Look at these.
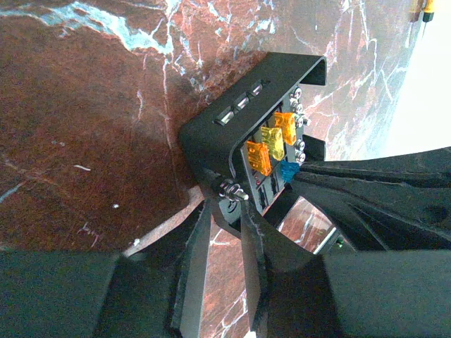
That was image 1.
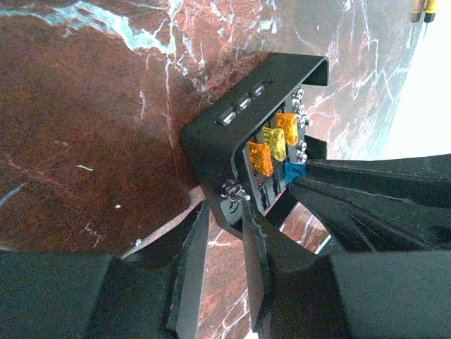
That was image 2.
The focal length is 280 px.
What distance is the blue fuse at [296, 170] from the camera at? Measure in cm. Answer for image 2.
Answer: 16.7
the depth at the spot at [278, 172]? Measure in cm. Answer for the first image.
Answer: 16.5
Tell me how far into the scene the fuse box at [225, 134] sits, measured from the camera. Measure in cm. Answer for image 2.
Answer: 11.7
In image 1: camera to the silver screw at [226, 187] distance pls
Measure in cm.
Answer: 14.6
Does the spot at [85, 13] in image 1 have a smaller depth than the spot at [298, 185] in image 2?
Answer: Yes.
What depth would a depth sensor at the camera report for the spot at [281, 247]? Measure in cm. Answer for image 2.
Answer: 8.3
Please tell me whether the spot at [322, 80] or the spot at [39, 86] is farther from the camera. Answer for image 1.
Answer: spot at [322, 80]
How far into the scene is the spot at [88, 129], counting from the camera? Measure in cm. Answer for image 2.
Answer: 9.6
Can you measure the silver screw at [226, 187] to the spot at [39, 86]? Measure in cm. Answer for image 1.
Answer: 9.2
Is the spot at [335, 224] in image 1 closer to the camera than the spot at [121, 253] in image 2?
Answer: No.
